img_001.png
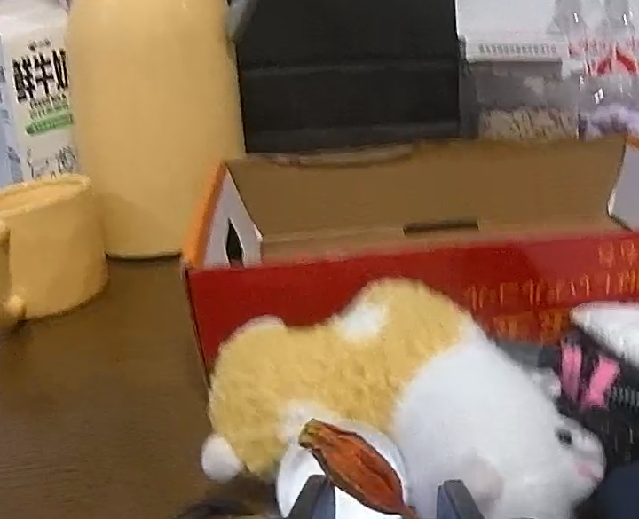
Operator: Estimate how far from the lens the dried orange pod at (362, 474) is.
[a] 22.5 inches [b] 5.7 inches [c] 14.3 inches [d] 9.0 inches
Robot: [b]
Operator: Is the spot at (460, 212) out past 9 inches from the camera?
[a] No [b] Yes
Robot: [b]
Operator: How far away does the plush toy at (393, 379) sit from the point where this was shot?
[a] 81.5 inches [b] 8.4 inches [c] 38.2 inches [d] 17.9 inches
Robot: [b]
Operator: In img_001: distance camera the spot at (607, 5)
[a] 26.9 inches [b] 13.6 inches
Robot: [a]
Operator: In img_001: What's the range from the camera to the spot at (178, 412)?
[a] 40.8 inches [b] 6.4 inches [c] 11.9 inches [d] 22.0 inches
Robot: [c]
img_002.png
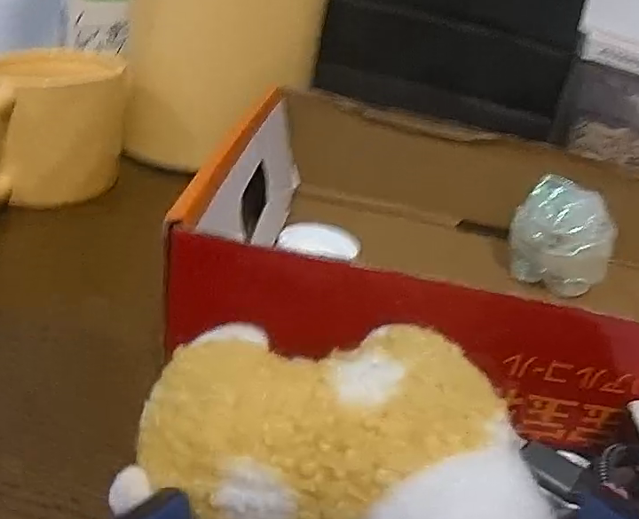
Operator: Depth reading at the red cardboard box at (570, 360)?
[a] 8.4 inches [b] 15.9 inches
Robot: [a]
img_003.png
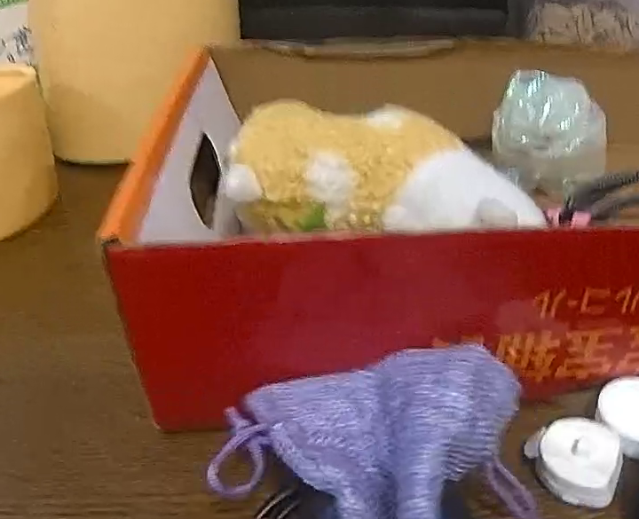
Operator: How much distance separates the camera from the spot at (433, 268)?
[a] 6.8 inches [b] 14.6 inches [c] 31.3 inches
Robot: [a]
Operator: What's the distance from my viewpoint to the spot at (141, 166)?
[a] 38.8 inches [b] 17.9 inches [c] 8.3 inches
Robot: [c]
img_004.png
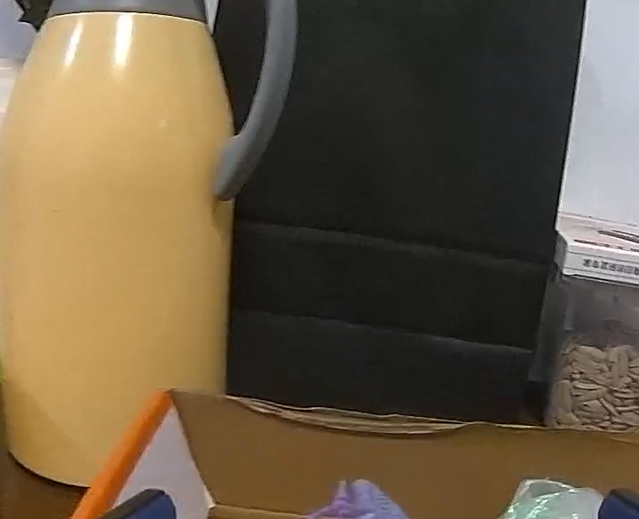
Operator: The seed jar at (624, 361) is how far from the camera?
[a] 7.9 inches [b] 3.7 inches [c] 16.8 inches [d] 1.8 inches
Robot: [c]
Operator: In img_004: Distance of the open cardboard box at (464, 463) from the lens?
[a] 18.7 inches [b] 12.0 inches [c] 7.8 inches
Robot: [b]
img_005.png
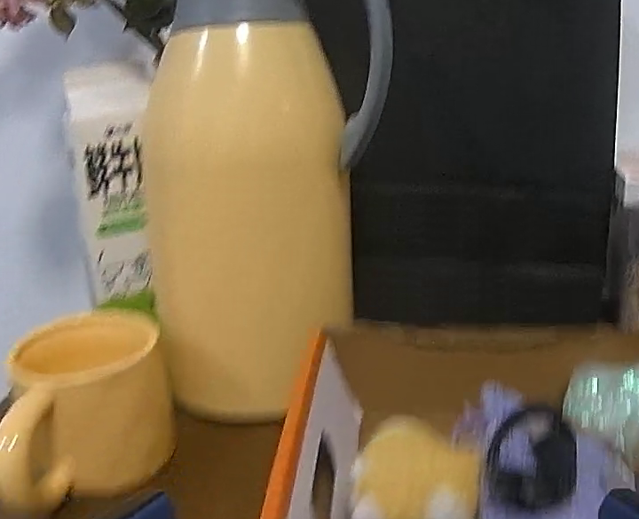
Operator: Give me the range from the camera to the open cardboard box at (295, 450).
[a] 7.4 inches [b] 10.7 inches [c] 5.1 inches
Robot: [b]
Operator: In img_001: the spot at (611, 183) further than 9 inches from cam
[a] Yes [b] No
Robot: [a]
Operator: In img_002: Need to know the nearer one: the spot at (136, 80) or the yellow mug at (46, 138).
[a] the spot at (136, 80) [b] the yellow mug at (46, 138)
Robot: [b]
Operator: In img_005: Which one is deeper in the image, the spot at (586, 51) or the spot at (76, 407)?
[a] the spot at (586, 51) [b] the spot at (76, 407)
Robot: [a]
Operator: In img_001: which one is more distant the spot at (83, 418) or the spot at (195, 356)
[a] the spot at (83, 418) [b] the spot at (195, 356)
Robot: [b]
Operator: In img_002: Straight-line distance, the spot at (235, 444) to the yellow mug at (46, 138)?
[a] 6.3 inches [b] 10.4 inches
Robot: [b]
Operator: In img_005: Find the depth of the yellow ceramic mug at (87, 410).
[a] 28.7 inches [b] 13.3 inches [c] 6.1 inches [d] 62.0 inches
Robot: [b]
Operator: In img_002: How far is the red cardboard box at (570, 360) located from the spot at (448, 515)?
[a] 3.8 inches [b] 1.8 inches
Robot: [a]
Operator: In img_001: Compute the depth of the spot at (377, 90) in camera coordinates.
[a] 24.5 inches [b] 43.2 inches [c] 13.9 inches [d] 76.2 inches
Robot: [a]
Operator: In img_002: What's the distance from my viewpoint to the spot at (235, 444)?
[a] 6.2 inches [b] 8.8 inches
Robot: [a]
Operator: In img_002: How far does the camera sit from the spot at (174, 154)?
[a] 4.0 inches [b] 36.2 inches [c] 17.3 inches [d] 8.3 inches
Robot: [c]
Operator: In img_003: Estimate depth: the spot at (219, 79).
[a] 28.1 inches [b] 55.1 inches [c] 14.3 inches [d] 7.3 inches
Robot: [c]
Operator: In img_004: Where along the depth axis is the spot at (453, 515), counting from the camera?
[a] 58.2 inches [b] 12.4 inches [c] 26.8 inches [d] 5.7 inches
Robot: [b]
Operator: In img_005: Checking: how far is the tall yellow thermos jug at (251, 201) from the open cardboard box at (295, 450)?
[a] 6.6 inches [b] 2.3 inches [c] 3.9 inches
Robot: [a]
